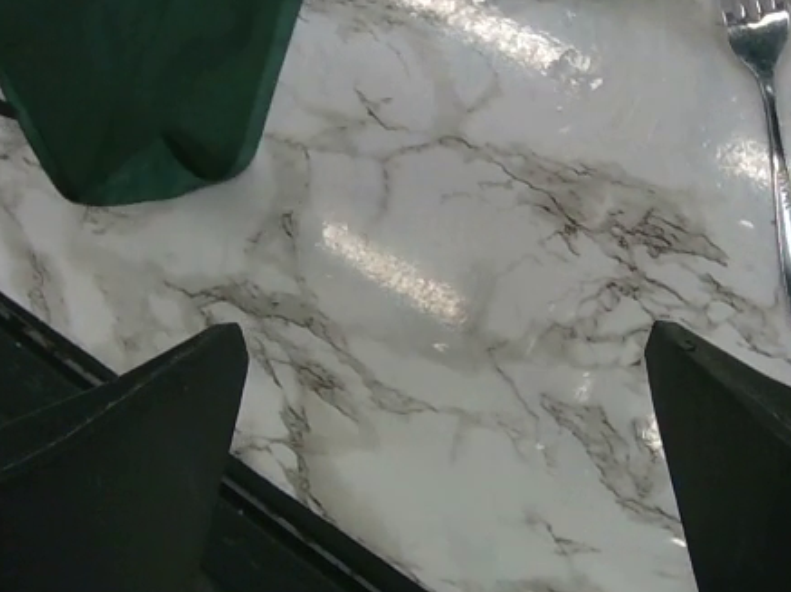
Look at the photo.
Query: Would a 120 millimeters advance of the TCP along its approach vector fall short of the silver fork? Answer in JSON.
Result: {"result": true}
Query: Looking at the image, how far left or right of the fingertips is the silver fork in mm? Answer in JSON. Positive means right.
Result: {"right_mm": 122}
